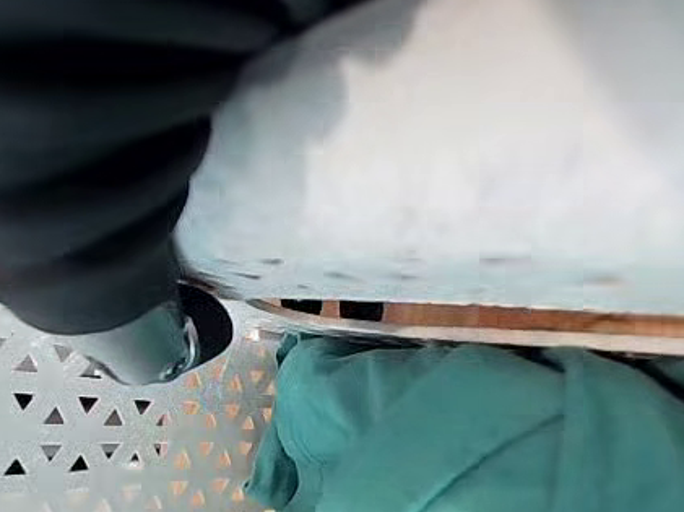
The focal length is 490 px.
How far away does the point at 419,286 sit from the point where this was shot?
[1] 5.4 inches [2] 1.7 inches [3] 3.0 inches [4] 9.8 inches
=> [3]
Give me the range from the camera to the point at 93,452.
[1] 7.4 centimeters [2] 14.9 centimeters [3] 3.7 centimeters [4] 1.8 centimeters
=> [2]
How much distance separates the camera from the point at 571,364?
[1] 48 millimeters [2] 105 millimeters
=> [2]
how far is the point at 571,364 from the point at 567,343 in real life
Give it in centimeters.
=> 0.5 centimeters
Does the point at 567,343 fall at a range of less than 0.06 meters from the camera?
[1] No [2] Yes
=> [1]
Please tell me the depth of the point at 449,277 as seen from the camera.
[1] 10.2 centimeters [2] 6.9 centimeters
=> [2]
